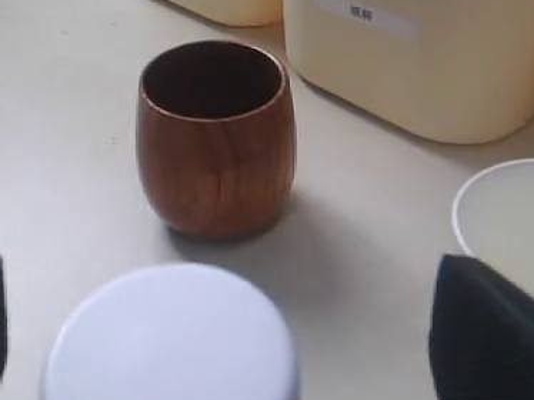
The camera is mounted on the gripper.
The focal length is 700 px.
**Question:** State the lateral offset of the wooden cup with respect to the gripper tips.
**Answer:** Something like 0.4 centimeters to the left.

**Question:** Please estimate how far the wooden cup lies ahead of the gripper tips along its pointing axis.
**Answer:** Roughly 16.9 centimeters ahead of the tips.

